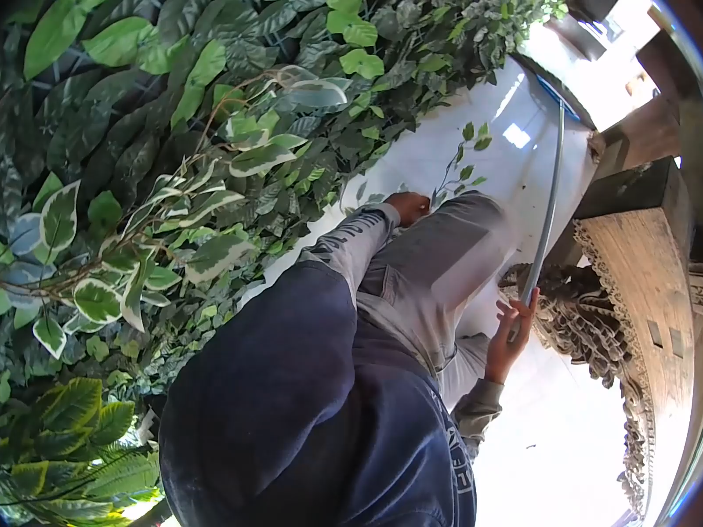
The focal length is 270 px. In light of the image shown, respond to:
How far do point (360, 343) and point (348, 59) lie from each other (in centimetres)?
39.3

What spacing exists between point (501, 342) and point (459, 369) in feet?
0.485

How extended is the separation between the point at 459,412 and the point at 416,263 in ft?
0.862

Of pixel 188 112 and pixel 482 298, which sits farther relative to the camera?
pixel 482 298

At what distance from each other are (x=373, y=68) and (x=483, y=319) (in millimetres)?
676

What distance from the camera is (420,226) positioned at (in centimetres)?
43.9

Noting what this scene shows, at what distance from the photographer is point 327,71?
0.962ft

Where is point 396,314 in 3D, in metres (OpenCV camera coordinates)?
(0.068, 0.076, 0.399)

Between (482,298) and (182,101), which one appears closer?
(182,101)

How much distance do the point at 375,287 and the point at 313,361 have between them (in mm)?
289

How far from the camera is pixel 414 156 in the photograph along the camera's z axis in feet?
2.537

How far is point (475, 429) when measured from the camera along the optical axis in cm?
34.8

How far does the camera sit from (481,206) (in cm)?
43.2

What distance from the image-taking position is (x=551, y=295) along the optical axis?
0.416 meters

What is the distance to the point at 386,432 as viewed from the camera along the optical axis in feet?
0.452

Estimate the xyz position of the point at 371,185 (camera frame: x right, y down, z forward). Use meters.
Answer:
(0.060, -0.228, 0.765)

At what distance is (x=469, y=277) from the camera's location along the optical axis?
0.406m

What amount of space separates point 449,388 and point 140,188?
2.019 ft

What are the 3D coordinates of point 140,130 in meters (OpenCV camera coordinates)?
(-0.199, -0.130, 0.174)

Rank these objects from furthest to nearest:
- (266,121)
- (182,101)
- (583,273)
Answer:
(583,273) > (266,121) > (182,101)

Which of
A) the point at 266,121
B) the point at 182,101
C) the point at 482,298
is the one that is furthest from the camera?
the point at 482,298

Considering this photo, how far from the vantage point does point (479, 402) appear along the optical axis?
0.366 m

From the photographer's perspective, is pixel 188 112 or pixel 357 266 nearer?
pixel 188 112
